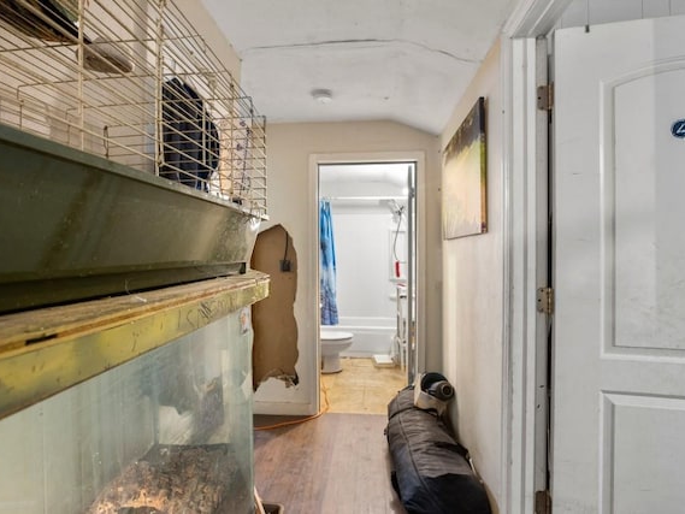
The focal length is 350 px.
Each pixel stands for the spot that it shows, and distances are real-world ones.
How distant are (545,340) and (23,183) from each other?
58.0 inches

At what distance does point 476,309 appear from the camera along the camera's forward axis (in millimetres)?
1735

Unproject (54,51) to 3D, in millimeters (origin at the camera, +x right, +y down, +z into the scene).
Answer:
(-596, -426, 712)

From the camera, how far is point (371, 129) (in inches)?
103

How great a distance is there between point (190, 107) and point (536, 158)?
116cm

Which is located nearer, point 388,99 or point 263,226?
point 388,99

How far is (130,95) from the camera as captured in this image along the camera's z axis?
94 cm

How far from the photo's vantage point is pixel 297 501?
1.72 metres

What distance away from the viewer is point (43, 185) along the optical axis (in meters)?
0.35

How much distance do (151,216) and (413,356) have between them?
2.59 metres

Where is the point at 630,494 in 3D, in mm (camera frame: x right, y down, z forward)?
(946, 781, 1190)

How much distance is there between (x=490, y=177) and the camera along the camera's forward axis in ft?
4.99

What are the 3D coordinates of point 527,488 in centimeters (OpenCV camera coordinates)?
(68, 84, 131)

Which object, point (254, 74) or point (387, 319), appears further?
point (387, 319)

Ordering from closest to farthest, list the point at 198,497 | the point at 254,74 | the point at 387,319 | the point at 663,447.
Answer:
the point at 198,497 → the point at 663,447 → the point at 254,74 → the point at 387,319

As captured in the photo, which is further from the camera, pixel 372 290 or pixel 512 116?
pixel 372 290

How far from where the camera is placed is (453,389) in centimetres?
218

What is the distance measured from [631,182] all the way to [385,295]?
3.73 m

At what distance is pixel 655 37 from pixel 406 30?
87cm

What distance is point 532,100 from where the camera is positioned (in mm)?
1291

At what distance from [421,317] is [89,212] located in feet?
7.95

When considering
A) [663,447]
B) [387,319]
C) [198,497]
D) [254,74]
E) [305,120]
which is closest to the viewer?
[198,497]

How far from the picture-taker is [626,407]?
3.89 feet
